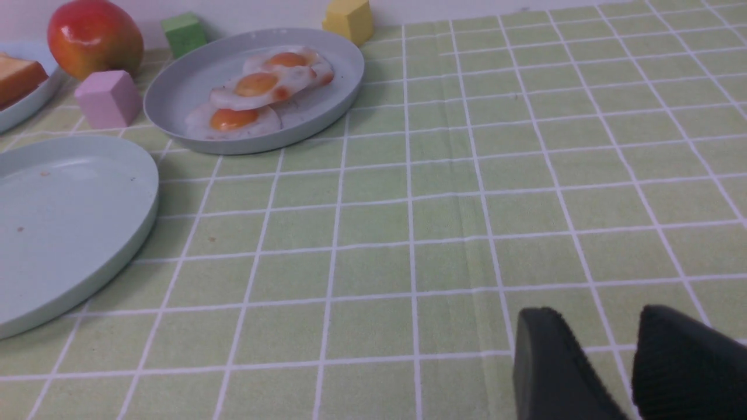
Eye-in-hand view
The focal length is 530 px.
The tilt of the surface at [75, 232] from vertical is 89 deg.
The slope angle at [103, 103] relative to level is 89 deg.
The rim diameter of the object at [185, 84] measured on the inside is 17.8 centimeters.
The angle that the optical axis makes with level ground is 43 deg.
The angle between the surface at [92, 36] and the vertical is 29 deg.
